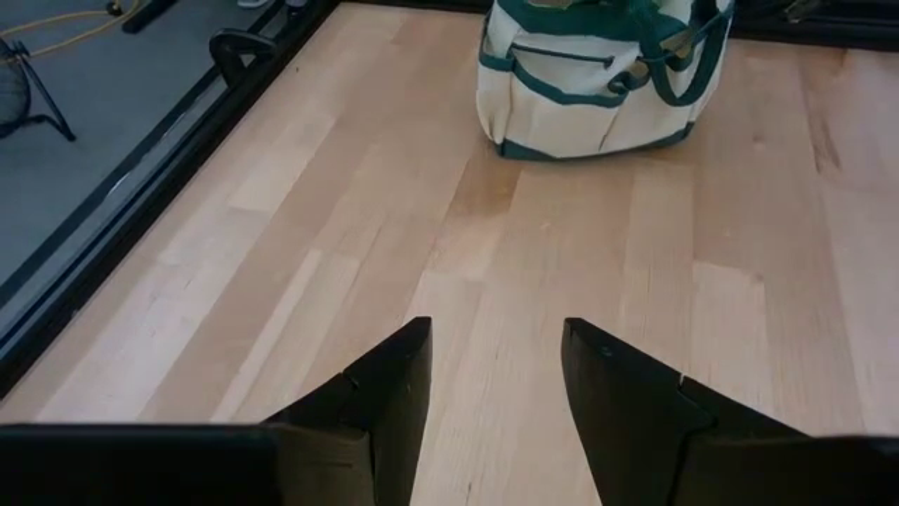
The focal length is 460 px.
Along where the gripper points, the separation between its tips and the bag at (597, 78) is 0.238 metres.
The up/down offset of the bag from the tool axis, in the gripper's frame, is 0.065 metres up.
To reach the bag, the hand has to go right.
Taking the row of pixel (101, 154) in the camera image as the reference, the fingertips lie below it.
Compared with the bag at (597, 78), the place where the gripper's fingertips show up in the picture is lower.
